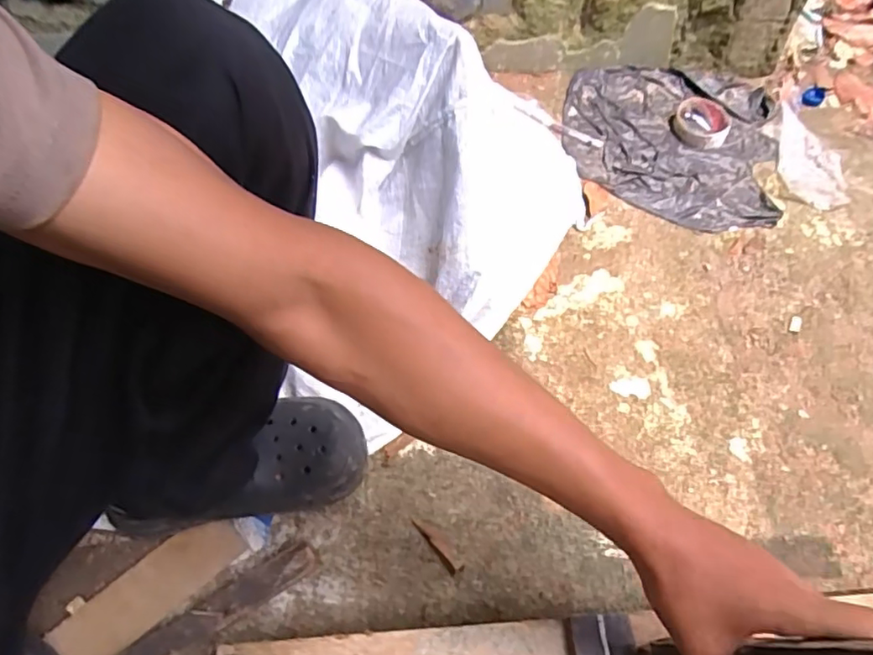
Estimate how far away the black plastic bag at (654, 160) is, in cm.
90.8
